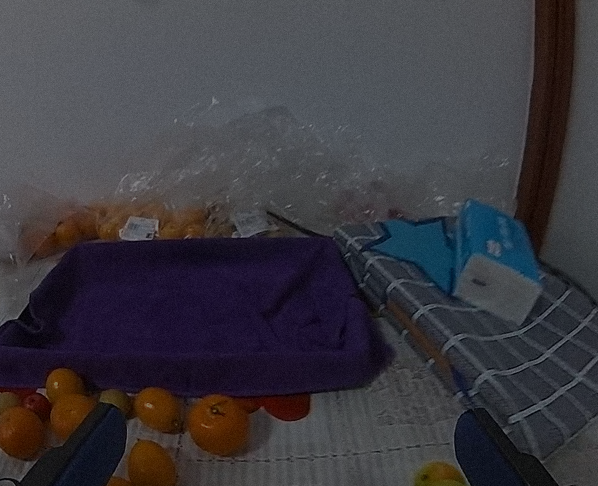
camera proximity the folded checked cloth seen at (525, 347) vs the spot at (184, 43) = folded checked cloth seen at (525, 347)
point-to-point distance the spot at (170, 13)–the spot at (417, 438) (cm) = 61.0
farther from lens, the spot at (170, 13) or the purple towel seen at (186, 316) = spot at (170, 13)
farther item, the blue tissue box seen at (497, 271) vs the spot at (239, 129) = spot at (239, 129)
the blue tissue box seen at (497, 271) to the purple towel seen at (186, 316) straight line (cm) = 30.9
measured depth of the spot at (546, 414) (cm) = 23.8
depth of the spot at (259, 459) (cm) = 23.9
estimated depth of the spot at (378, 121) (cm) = 59.1
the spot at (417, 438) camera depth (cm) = 25.5
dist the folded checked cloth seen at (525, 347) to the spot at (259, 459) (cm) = 26.7
